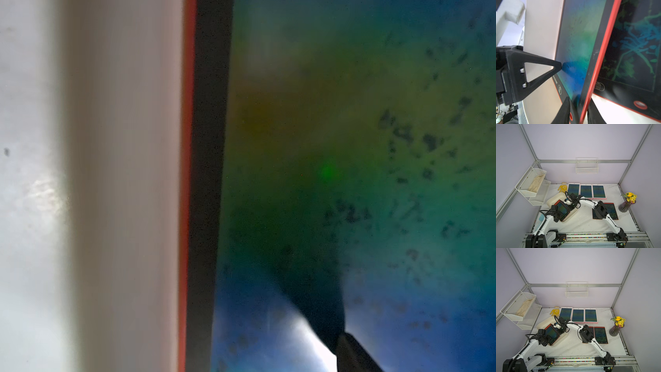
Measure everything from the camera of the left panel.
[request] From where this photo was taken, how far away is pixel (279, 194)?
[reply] 8 cm
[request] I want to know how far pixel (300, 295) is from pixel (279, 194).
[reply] 4 cm
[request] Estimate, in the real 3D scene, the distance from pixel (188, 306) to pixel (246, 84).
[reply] 7 cm
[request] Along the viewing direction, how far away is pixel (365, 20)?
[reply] 7 cm
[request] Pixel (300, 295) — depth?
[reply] 9 cm
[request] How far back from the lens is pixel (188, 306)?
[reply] 9 cm
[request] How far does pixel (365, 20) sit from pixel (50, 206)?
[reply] 11 cm
